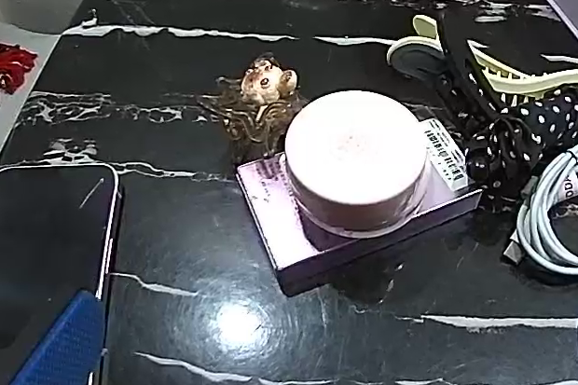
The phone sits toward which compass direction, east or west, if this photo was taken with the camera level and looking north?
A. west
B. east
A
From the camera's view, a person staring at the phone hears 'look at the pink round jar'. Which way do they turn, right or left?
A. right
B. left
A
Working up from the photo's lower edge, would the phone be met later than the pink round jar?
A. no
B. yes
A
